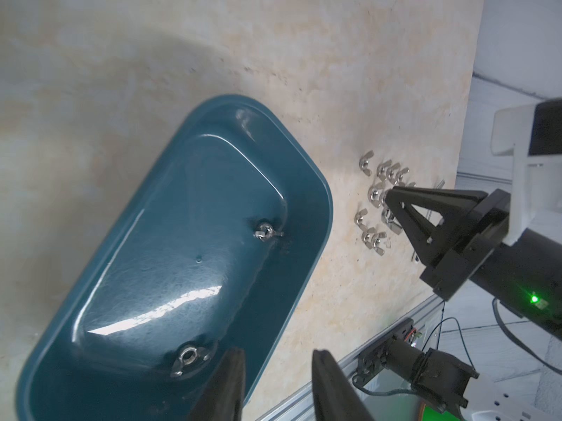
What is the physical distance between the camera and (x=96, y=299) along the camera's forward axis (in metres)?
0.179

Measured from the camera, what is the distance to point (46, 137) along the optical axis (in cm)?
15.1

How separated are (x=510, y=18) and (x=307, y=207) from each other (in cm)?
65.5

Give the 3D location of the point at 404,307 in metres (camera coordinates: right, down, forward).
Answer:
(0.281, 0.209, 0.547)

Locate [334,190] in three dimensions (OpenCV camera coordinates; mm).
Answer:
(75, -25, 337)

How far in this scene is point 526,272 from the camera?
0.171 meters

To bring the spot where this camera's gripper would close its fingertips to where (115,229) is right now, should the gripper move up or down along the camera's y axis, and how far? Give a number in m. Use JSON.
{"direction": "up", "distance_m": 0.044}

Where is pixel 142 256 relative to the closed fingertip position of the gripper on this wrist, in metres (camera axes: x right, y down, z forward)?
(-0.114, -0.017, 0.101)

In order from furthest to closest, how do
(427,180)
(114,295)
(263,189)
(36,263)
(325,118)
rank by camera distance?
(427,180) > (325,118) > (263,189) > (114,295) > (36,263)

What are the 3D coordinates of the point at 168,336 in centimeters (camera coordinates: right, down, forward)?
(-10.8, 11.3, 21.6)

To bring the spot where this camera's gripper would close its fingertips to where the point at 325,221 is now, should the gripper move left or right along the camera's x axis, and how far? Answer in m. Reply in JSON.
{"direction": "right", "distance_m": 0.050}

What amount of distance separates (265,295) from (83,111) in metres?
0.213

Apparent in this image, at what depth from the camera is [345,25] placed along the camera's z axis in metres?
0.303

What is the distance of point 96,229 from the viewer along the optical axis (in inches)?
6.82

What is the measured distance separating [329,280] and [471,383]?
278 millimetres

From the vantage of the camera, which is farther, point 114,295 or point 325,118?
point 325,118

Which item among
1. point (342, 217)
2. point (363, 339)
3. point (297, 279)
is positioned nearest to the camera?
point (297, 279)

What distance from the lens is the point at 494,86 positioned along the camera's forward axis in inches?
22.46

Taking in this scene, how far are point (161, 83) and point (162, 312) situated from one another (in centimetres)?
18.6

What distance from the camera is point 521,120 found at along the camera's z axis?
0.509ft

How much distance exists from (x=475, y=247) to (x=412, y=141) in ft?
1.078

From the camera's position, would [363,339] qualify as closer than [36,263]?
No

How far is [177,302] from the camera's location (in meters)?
0.217

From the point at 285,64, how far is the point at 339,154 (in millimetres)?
130

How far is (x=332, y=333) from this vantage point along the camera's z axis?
1.264 ft

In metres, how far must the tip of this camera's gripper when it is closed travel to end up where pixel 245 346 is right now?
0.164

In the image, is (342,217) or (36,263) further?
(342,217)
